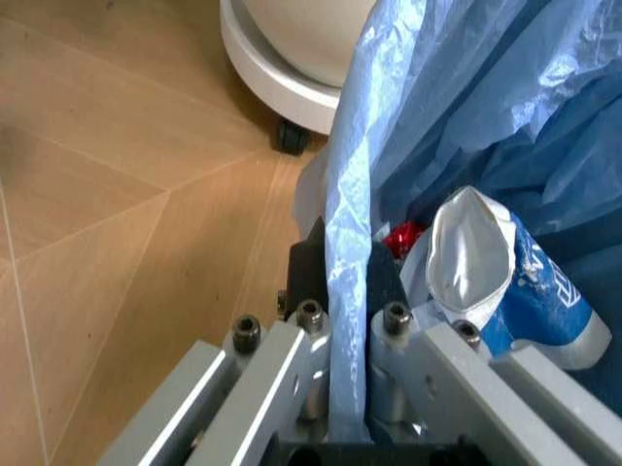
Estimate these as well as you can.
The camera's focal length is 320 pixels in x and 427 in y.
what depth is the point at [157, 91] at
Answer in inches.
20.4 inches.
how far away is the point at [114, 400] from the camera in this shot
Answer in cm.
36.6 centimeters.
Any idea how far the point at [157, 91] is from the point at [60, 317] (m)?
0.293 meters.
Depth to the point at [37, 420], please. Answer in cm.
34.7 centimeters.
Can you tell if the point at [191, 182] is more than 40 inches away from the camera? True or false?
False.
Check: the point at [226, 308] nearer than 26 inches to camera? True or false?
True.
